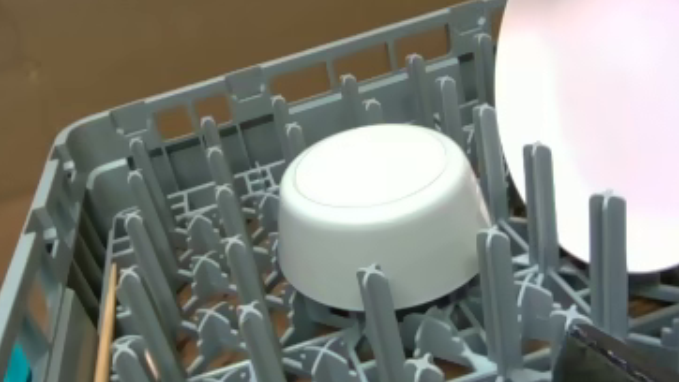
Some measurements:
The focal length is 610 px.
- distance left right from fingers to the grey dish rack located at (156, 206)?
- Looks like 8cm left.
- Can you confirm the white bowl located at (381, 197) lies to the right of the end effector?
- yes
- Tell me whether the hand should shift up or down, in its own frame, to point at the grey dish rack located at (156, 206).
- It's down in the gripper's frame.
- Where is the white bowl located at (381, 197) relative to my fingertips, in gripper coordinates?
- The gripper should go 6cm right, 7cm down and 18cm forward.
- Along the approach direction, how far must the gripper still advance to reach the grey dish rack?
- 32cm from the fingertips.
